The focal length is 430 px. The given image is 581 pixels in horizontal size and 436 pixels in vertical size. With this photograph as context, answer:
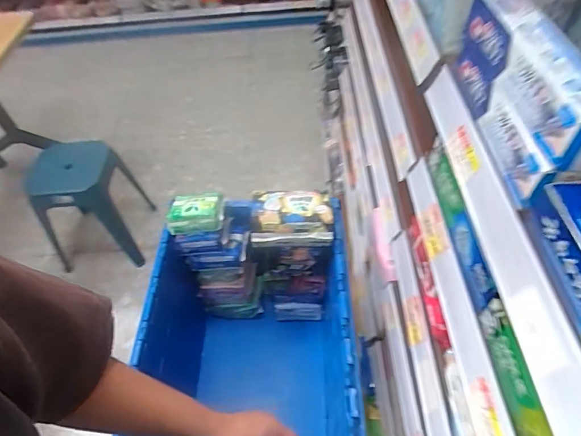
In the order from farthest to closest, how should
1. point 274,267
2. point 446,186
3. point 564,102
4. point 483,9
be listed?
point 274,267 > point 446,186 > point 483,9 > point 564,102

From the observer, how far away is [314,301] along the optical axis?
119.9 centimetres

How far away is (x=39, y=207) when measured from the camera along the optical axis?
1.799 meters

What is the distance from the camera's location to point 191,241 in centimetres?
103.7

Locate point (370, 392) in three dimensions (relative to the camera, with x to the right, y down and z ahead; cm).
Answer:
(22.3, 48.7, 120.5)

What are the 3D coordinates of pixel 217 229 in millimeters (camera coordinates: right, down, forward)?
(-170, 26, 1005)

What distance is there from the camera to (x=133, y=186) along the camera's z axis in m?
2.220

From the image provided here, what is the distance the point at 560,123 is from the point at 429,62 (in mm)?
262

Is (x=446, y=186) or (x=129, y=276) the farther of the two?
(x=129, y=276)

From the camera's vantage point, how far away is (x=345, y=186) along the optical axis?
78.83 inches

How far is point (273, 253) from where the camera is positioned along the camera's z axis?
1.044 metres

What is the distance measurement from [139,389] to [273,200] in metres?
0.548

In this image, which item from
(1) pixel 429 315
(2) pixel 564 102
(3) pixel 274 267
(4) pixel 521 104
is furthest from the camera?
(3) pixel 274 267

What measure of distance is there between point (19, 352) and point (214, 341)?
97.5cm

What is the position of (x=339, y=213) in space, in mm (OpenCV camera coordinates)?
(117, -12, 1041)

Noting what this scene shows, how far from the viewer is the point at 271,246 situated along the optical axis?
1.009 meters

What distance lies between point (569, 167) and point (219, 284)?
95.6 cm

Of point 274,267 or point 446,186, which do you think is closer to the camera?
point 446,186

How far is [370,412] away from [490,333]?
850mm

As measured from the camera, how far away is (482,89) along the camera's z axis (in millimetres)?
437

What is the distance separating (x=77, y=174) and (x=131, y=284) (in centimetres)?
61.7

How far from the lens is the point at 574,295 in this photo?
299 mm

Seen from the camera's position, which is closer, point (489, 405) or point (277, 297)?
point (489, 405)
